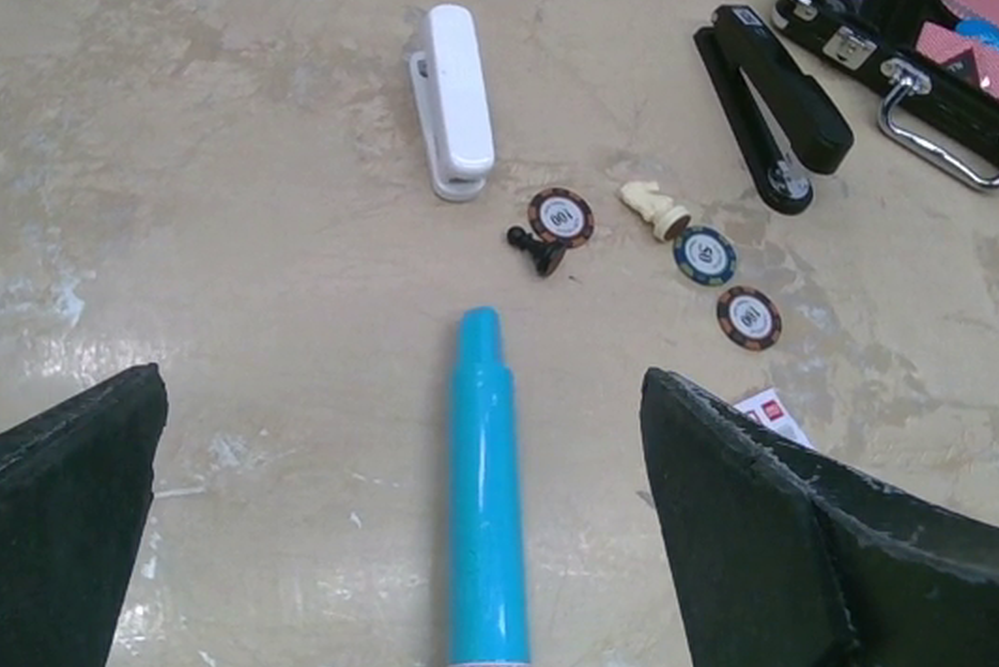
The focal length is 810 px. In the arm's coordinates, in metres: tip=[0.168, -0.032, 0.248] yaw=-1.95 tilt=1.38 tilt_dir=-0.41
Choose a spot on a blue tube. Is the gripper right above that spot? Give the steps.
Blue tube: at (491, 660)
Going straight down, the gripper lands at: (313, 587)
Offset right in the picture: about 0.069 m
Offset up in the picture: about -0.031 m
Picture right, in the arm's axes = (cos(yaw), sin(yaw)) = (cos(-1.95), sin(-1.95)) = (-0.370, -0.929)
Picture up, in the arm's axes = (-sin(yaw), cos(yaw)) = (0.929, -0.370)
Move = offset right * picture right + offset up * picture up = 0.069 * (-0.370, -0.929) + (-0.031) * (0.929, -0.370) = (-0.054, -0.053) m
Goal = tip + move = (0.168, -0.032) + (-0.054, -0.053) = (0.114, -0.085) m
Length of the move = sqrt((-0.054)^2 + (-0.053)^2) = 0.076 m
Lined up (within 0.02 m)? 0.076 >= 0.02, so no
